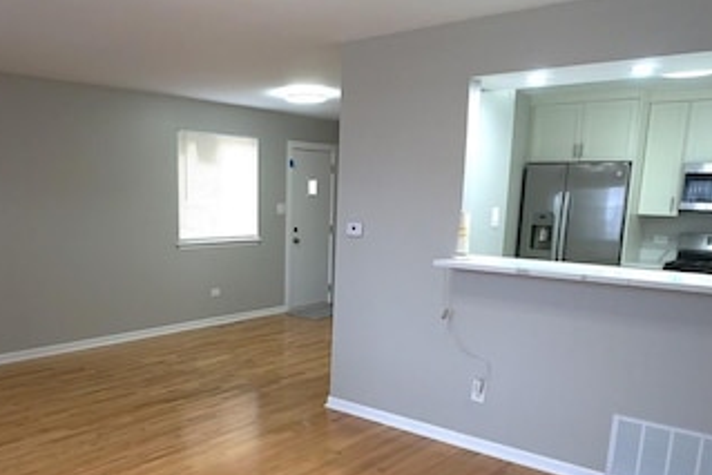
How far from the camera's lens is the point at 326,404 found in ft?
14.5

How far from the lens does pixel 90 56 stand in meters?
4.55

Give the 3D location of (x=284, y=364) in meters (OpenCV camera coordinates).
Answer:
(-0.67, 1.18, 5.49)

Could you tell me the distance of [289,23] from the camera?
3.75 meters

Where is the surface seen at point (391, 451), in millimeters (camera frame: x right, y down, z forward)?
(211, 1317, 3652)

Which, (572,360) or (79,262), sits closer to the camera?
(572,360)

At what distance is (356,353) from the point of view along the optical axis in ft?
14.0

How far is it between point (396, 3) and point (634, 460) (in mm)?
2662

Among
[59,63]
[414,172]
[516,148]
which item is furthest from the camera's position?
[516,148]

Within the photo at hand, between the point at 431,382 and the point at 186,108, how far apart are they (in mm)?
4223

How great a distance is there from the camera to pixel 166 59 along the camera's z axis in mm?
4646

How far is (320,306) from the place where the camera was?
26.8 ft

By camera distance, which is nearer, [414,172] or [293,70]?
[414,172]

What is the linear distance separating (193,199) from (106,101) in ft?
4.66

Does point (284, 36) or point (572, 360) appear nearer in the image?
point (572, 360)

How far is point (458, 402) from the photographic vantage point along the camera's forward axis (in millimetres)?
3831

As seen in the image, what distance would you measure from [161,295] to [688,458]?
16.5 ft

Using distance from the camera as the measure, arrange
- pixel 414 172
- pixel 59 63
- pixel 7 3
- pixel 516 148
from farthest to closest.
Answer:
1. pixel 516 148
2. pixel 59 63
3. pixel 414 172
4. pixel 7 3

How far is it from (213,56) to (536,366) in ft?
10.1

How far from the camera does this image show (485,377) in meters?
3.72

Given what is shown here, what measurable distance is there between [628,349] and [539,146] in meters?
2.81

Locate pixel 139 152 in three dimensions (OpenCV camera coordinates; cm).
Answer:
(-221, -83, 621)

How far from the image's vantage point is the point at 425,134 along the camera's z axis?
3923mm
